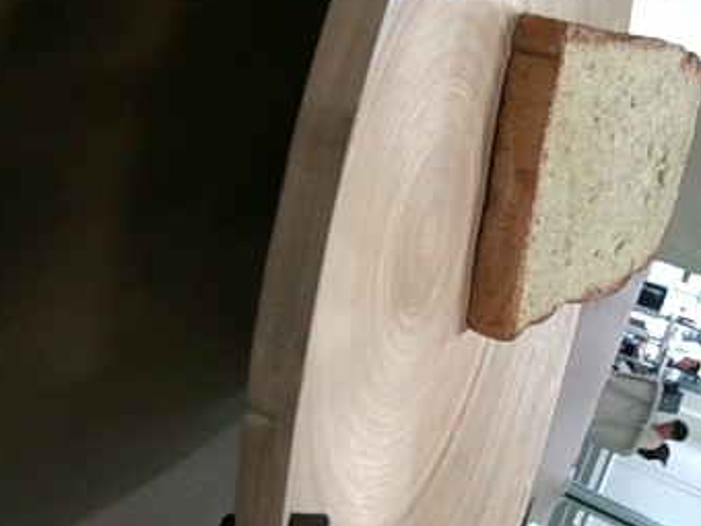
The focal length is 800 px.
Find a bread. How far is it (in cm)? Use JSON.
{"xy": [598, 106], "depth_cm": 25.5}
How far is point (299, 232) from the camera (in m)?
0.110
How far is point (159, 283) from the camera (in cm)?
16.4
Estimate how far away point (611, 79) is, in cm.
25.6
